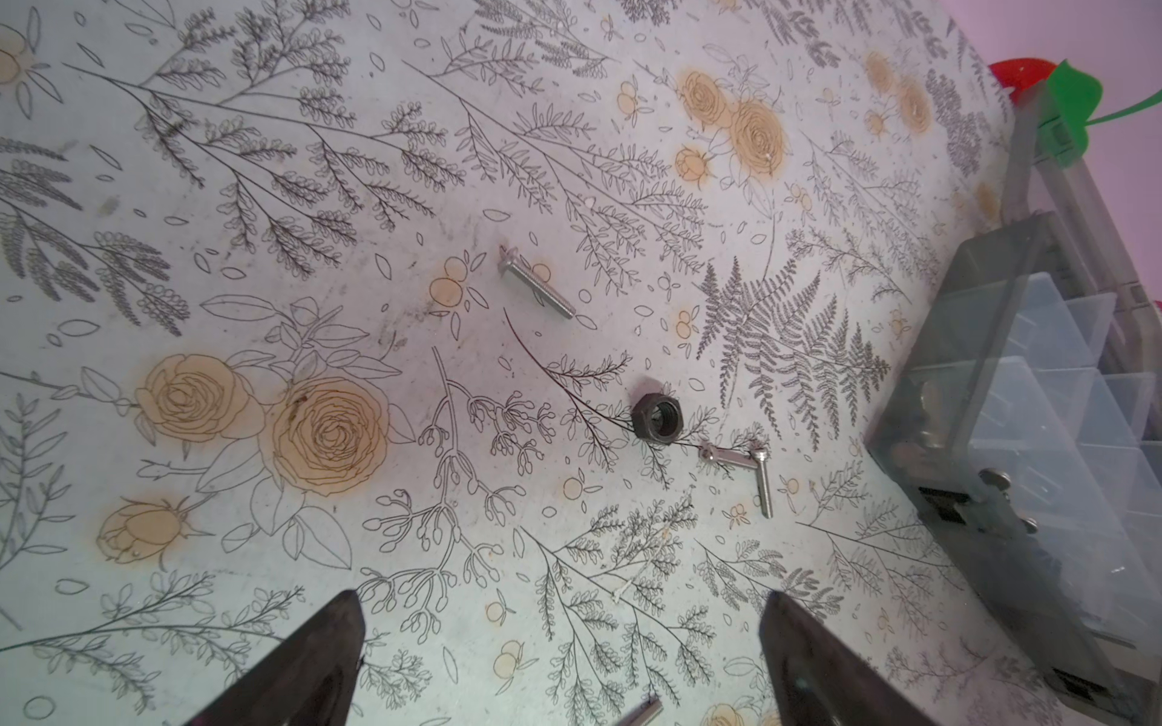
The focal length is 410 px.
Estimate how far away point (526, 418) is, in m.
0.172
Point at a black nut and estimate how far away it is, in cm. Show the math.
Position in the image: (655, 417)
Edge pixels: (631, 418), (682, 418)
Size in the image = 682 - 631 = 51 px
True size ≈ 2.4 cm
Depth = focal length * true size / size in the image = 410 * 2.4 / 51 = 19.3 cm
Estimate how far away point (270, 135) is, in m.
0.145
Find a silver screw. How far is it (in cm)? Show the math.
Position in the image: (510, 258)
Edge pixels: (502, 254), (558, 312)
Size in the image = sqrt((558 - 502)^2 + (312 - 254)^2) = 81 px
True size ≈ 3.3 cm
Depth = focal length * true size / size in the image = 410 * 3.3 / 81 = 16.7 cm
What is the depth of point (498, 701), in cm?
15.9
